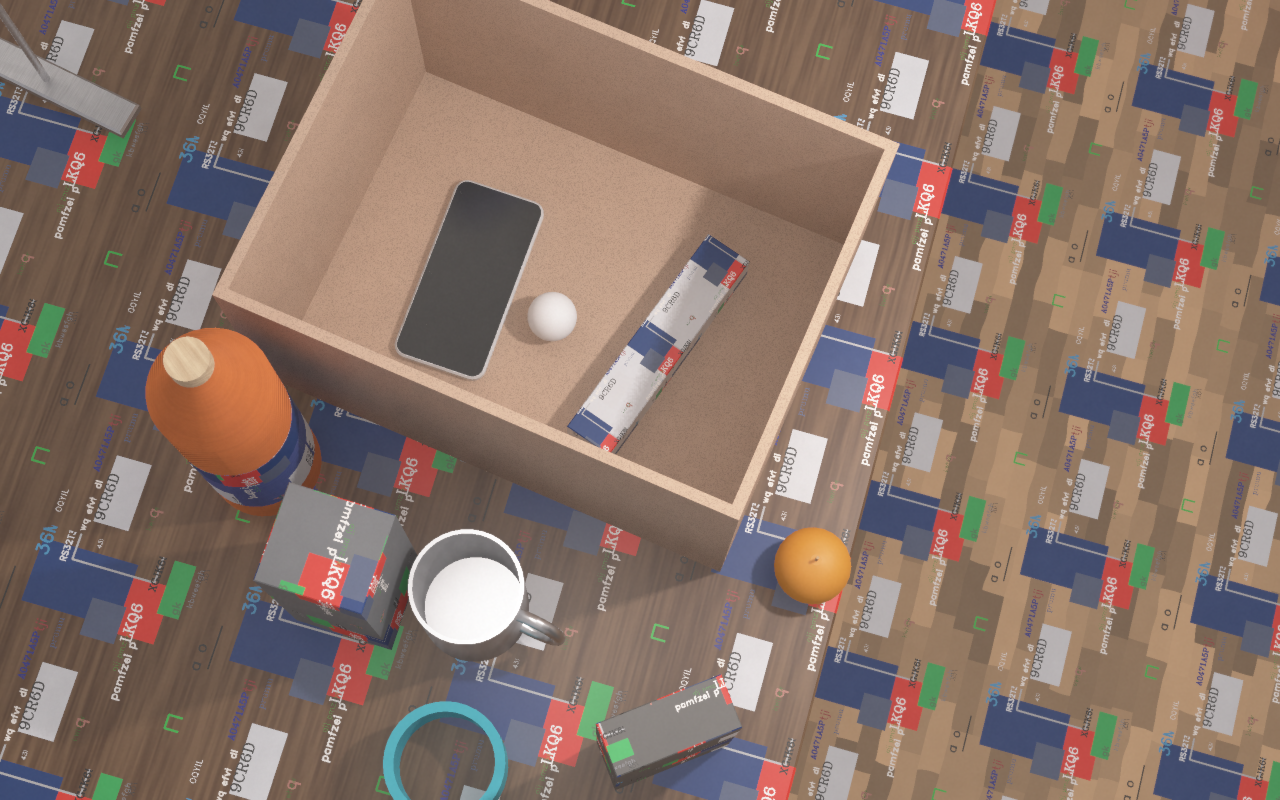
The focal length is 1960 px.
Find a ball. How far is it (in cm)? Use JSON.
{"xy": [552, 316], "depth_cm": 156.0}
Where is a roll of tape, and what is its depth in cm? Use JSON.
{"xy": [428, 716], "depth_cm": 148.7}
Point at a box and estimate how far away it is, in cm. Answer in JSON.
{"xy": [338, 565], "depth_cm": 134.7}
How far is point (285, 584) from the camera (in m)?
1.343
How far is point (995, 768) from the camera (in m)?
2.235
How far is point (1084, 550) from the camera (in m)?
2.299
